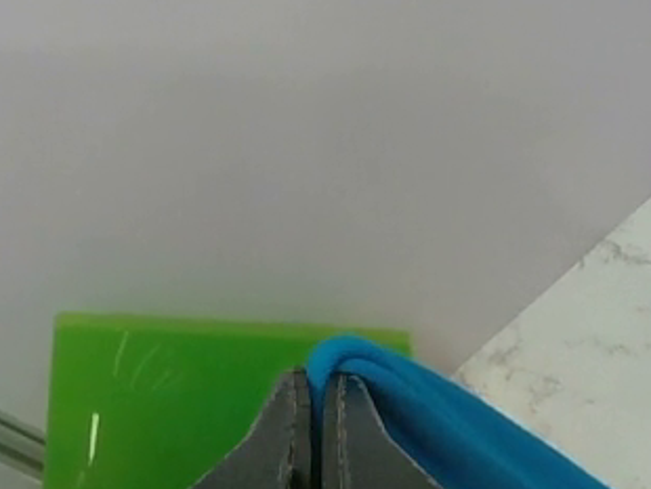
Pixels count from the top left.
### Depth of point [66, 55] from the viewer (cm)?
60.4

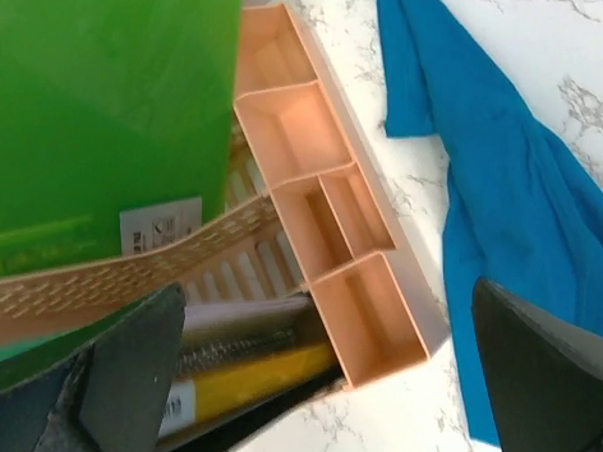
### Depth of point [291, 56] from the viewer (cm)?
45.1

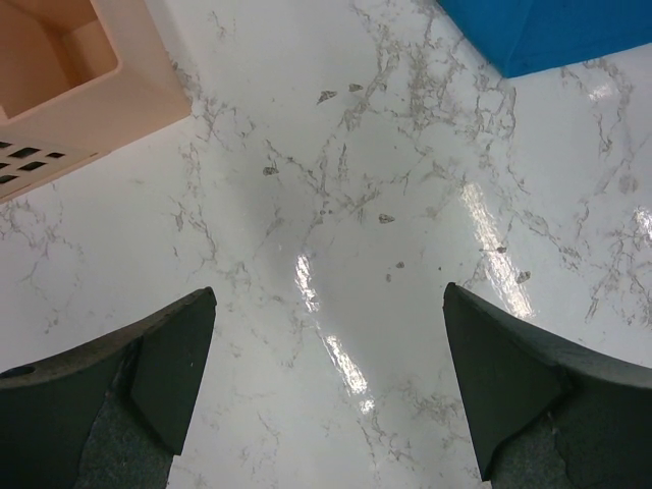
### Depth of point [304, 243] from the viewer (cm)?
27.8

